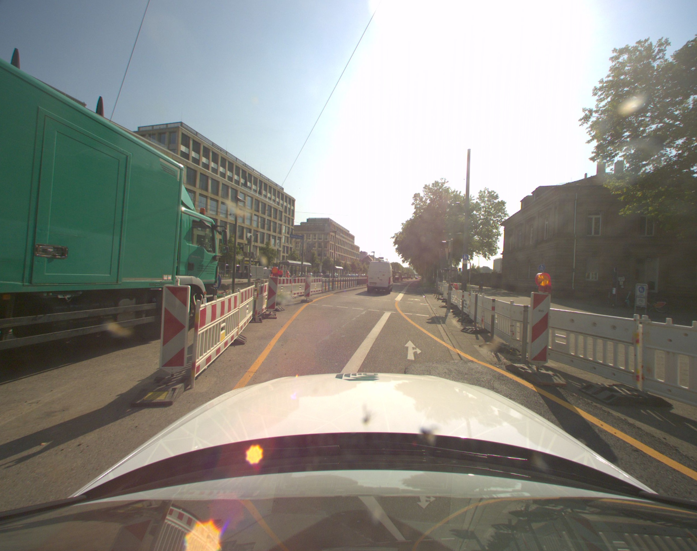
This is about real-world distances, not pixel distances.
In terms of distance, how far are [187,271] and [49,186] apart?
2867 mm

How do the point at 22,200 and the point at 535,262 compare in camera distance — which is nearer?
the point at 22,200

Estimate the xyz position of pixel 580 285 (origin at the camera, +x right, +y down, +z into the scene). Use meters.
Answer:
(19.71, 1.02, 22.68)

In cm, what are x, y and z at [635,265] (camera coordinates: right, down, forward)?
(2340, -66, 2164)

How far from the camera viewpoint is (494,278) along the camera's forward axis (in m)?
42.9

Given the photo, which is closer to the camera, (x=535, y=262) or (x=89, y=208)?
(x=89, y=208)

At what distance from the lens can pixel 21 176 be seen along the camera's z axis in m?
3.02

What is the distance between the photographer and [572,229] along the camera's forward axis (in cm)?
2286

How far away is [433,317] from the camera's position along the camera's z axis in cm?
1005

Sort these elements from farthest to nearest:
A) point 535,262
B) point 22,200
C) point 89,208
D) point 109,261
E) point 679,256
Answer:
point 535,262
point 679,256
point 109,261
point 89,208
point 22,200

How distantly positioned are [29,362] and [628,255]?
3324 cm

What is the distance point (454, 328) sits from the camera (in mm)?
7895

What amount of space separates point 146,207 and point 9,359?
115 inches

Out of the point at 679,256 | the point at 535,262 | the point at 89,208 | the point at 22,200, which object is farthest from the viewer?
the point at 535,262

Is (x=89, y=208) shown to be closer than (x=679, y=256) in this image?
Yes

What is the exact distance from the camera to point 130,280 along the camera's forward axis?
4.44 metres

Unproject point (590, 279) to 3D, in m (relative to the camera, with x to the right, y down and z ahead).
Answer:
(20.75, 0.45, 22.77)

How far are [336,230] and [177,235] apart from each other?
15.5 meters

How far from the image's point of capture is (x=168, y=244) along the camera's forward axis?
5159 millimetres

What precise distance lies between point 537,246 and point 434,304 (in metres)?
19.7

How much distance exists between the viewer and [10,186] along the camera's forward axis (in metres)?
2.94

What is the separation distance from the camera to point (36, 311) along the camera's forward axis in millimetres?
3555

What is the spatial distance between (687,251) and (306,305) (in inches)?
1197
